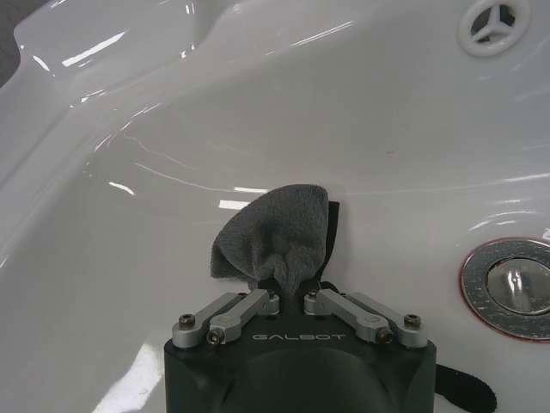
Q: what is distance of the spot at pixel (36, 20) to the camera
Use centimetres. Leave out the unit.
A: 33.1
